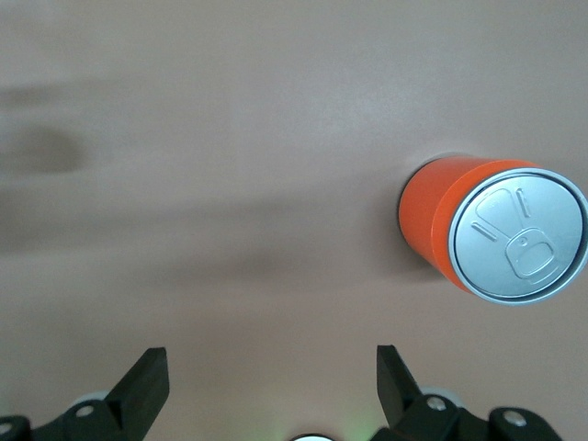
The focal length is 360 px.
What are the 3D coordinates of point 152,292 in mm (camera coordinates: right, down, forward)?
(-267, 131, 654)

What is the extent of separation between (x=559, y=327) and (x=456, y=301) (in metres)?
0.193

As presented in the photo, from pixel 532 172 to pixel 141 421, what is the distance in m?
0.431

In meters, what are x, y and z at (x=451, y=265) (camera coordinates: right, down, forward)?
(0.182, 0.050, 0.414)

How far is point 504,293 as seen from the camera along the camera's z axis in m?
0.422

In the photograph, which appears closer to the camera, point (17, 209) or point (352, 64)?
point (352, 64)

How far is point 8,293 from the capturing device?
0.664 metres

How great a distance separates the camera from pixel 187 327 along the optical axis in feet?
2.181

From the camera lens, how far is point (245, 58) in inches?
22.32

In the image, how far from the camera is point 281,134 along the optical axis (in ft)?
1.934

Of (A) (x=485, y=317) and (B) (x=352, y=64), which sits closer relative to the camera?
(B) (x=352, y=64)

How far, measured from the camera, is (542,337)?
0.639 meters

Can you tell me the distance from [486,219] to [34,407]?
0.892 m

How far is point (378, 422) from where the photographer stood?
0.689 meters

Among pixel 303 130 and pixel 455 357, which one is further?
pixel 455 357

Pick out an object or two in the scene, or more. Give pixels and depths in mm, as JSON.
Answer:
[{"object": "can", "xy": [486, 231], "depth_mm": 405}]

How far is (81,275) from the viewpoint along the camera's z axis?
653mm

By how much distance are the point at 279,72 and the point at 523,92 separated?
38.9 cm
